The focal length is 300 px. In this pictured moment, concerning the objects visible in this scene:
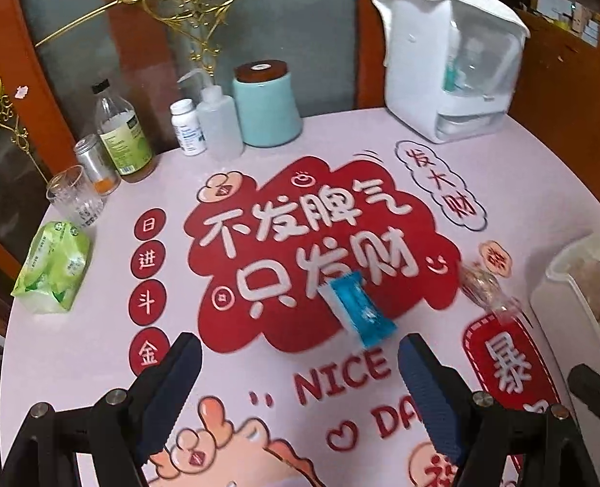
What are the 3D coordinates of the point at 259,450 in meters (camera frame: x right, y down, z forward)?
(-0.036, 0.183, 0.217)

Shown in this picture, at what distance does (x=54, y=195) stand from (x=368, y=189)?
50.0 cm

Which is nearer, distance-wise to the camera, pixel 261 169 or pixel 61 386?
pixel 61 386

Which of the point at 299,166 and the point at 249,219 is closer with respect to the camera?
the point at 249,219

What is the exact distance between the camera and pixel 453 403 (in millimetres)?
67

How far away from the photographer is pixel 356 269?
330 millimetres

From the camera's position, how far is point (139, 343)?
11.21 inches

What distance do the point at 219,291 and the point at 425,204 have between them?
0.971 feet

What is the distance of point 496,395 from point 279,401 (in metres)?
0.221

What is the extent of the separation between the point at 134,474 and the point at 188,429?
0.768ft

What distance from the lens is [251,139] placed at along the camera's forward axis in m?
0.484

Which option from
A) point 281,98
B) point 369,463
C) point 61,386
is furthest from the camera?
point 281,98

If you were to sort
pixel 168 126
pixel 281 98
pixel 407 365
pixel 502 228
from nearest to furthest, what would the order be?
pixel 407 365
pixel 502 228
pixel 281 98
pixel 168 126

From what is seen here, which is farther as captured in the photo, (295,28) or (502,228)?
(295,28)

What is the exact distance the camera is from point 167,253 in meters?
0.362

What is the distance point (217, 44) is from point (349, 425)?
595mm

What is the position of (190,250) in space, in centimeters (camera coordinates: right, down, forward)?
(-14.0, 0.8, 36.4)

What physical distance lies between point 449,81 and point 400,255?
1.023 ft

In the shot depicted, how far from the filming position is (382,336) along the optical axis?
0.268 meters

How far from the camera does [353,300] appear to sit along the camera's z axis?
284 millimetres

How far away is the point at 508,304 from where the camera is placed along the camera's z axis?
0.935ft

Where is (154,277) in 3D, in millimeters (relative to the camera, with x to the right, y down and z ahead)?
(-183, 41, 340)

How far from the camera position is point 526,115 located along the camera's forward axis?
1504 millimetres
